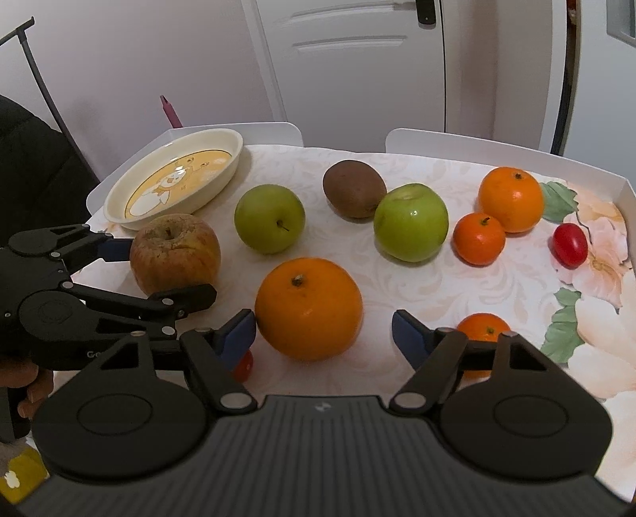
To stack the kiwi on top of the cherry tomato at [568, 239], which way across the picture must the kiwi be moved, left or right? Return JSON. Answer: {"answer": "right"}
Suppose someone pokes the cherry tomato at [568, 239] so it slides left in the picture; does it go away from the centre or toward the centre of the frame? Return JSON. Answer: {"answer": "toward the centre"}
